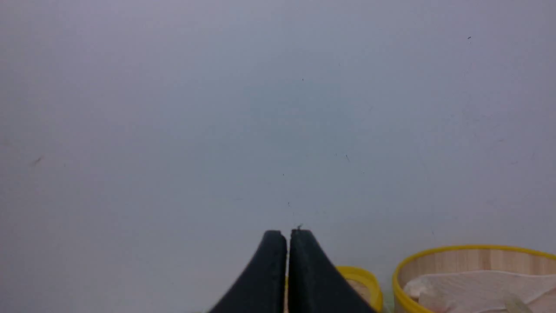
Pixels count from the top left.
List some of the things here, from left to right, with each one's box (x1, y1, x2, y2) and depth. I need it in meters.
1. yellow rimmed container: [393, 245, 556, 313]; 0.638 m
2. white cloth: [404, 270, 556, 313]; 0.579 m

